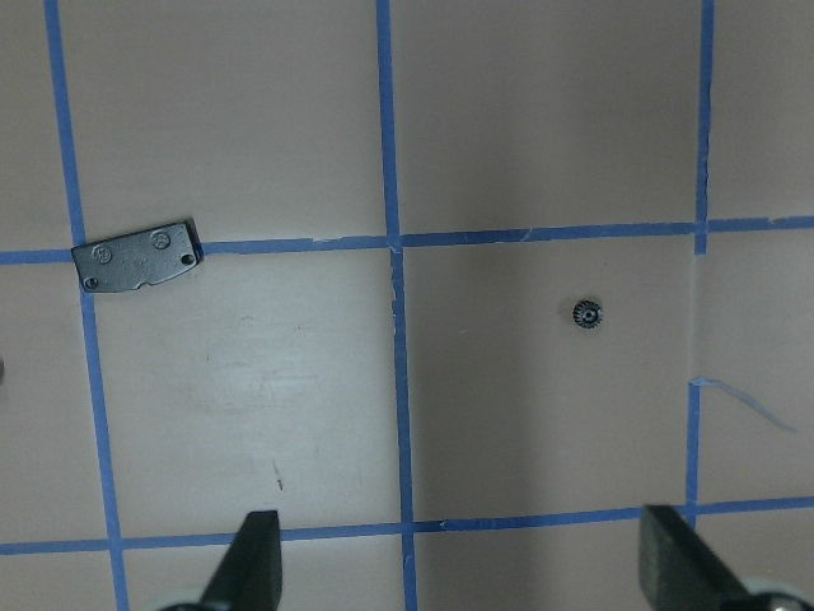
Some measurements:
Q1. Say the move that gets the fingers lined up with the small black toothed bearing gear. Answer in a sentence.
A1. Slide 124 millimeters right and 20 millimeters up.

Q2. Determine the axial distance between the fingertips and the small black toothed bearing gear. Tell me briefly.
A2. Approx. 310 millimeters.

